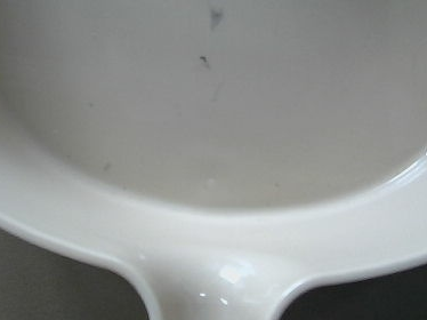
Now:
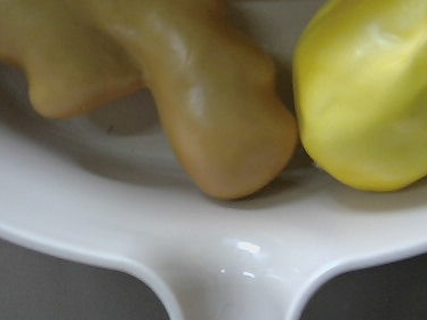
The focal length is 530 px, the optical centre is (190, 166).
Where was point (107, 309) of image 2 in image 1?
[120, 319]
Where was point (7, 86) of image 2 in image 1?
[39, 77]
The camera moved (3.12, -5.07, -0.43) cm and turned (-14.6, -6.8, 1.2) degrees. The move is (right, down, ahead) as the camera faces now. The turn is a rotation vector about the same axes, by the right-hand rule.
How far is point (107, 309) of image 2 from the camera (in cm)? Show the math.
Match in image 1: (120, 319)
Lens distortion: small
Corrected for the turn = (120, 319) rotated by (14.6, 6.8, -1.2) degrees = (187, 180)
Disparity in y = 180 − 309 = -129 px
Pixels from centre = 180 − 166 = 14 px
Depth = (focal length × move down − pixels from centre × move ahead) ÷ disparity = (530 × (-5.07) − 14 × (-0.43)) ÷ (-129) = (-2687.1 − (-6.02)) ÷ (-129) = -2681.08 ÷ (-129) = 20.8 cm
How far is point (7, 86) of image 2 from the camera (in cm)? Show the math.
Match in image 1: (39, 77)
Lens distortion: small
Corrected for the turn = (39, 77) rotated by (14.6, 6.8, -1.2) degrees = (93, -64)
Disparity in y = -64 − 86 = -150 px
Pixels from centre = -64 − 166 = -230 px
Depth = (focal length × move down − pixels from centre × move ahead) ÷ disparity = (530 × (-5.07) − (-230) × (-0.43)) ÷ (-150) = (-2687.1 − 98.9) ÷ (-150) = -2786 ÷ (-150) = 18.6 cm
